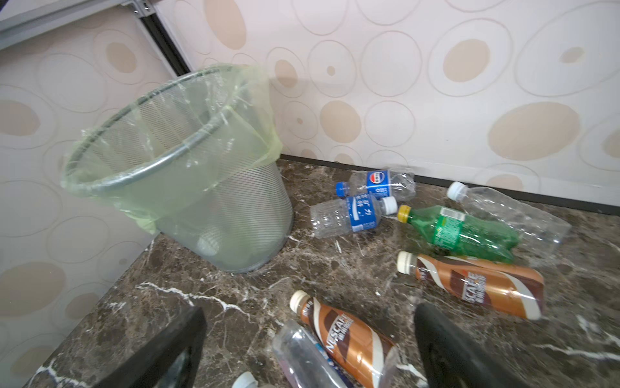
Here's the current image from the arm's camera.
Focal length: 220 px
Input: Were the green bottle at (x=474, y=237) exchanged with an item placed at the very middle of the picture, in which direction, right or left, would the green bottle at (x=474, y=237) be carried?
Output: Left.
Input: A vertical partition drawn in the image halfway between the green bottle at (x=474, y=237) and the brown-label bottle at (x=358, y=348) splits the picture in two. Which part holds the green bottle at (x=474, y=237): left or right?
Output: Right.
